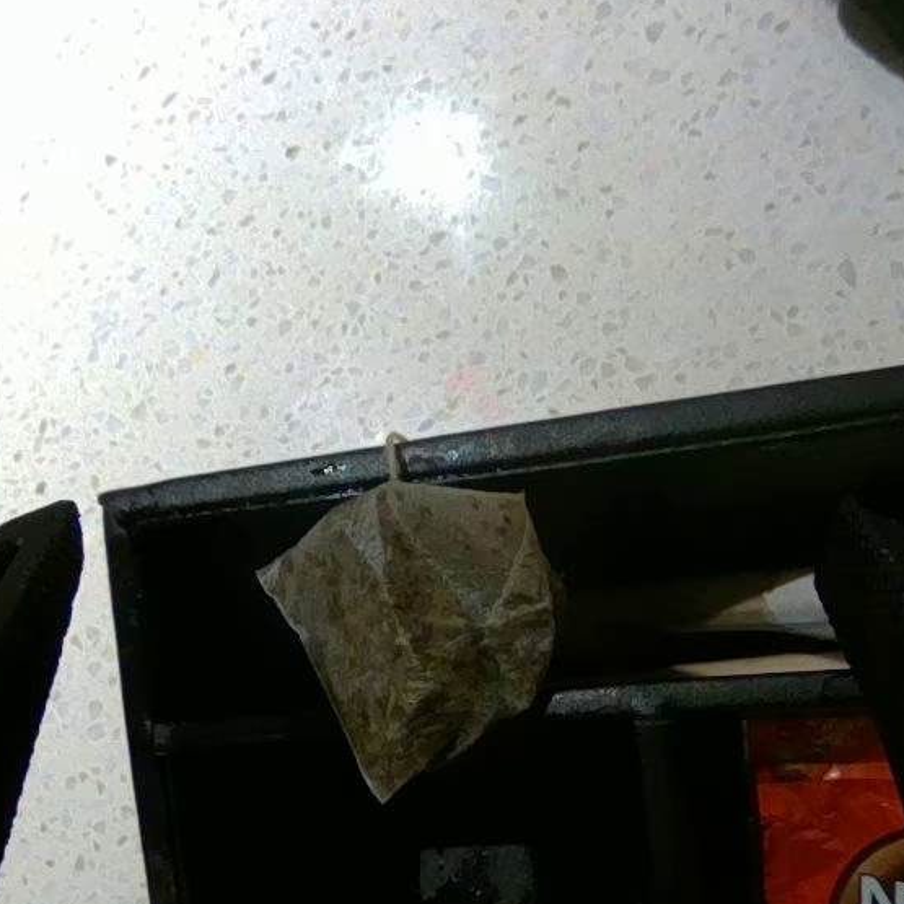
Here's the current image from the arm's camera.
Does the brownish tea bag surpass 50 mm in width? Reply YES or NO. NO.
Work out how far the black compartment box is from the brownish tea bag. 58 mm.
Estimate the camera's range to the red coffee sachet. 160 mm.
